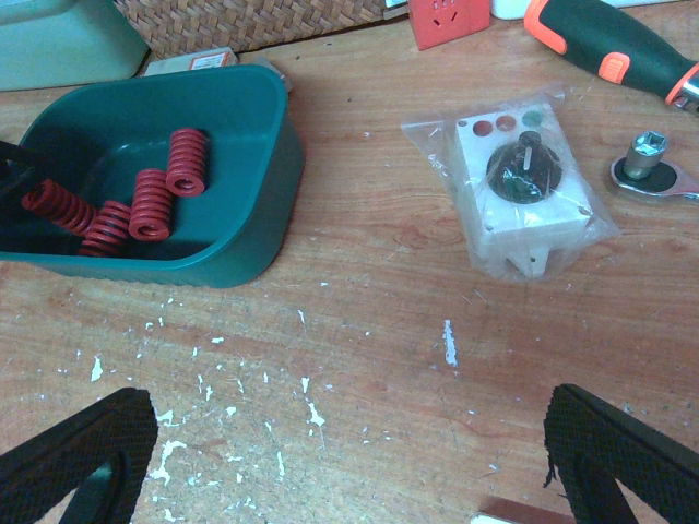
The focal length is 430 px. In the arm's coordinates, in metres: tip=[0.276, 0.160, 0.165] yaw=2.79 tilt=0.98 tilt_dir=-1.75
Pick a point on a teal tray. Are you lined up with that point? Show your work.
Teal tray: at (105, 131)
Where the gripper would land if lowered vertically: (427, 450)
Gap right in the picture: about -0.268 m
Gap up in the picture: about 0.271 m
Picture right, in the arm's axes = (cos(yaw), sin(yaw)) = (cos(2.79), sin(2.79)) = (-0.939, 0.344)
Picture up, in the arm's axes = (-sin(yaw), cos(yaw)) = (-0.344, -0.939)
Move = gap right * picture right + gap up * picture up = -0.268 * (-0.939, 0.344) + 0.271 * (-0.344, -0.939) = (0.158, -0.347) m
Target = tip + move = (0.276, 0.160) + (0.158, -0.347) = (0.434, -0.187) m
Length of the move = sqrt(0.158^2 + (-0.347)^2) = 0.381 m
Lined up (within 0.02 m)? 0.381 >= 0.02, so no
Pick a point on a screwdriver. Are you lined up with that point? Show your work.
Screwdriver: at (595, 35)
Where the gripper would land if lowered vertically: (427, 450)
Gap right in the picture: about 0.134 m
Gap up in the picture: about 0.241 m
Picture right, in the arm's axes = (cos(yaw), sin(yaw)) = (cos(2.79), sin(2.79)) = (-0.939, 0.344)
Picture up, in the arm's axes = (-sin(yaw), cos(yaw)) = (-0.344, -0.939)
Move = gap right * picture right + gap up * picture up = 0.134 * (-0.939, 0.344) + 0.241 * (-0.344, -0.939) = (-0.209, -0.180) m
Target = tip + move = (0.276, 0.160) + (-0.209, -0.180) = (0.067, -0.020) m
Length of the move = sqrt((-0.209)^2 + (-0.180)^2) = 0.276 m
Lined up (within 0.02 m)? 0.276 >= 0.02, so no
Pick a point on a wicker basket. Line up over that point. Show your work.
Wicker basket: at (176, 27)
Where the gripper would land if lowered vertically: (427, 450)
Gap right in the picture: about -0.196 m
Gap up in the picture: about 0.363 m
Picture right, in the arm's axes = (cos(yaw), sin(yaw)) = (cos(2.79), sin(2.79)) = (-0.939, 0.344)
Picture up, in the arm's axes = (-sin(yaw), cos(yaw)) = (-0.344, -0.939)
Move = gap right * picture right + gap up * picture up = -0.196 * (-0.939, 0.344) + 0.363 * (-0.344, -0.939) = (0.059, -0.408) m
Target = tip + move = (0.276, 0.160) + (0.059, -0.408) = (0.335, -0.248) m
Length of the move = sqrt(0.059^2 + (-0.408)^2) = 0.412 m
Lined up already (within 0.02 m)? 0.412 >= 0.02, so no
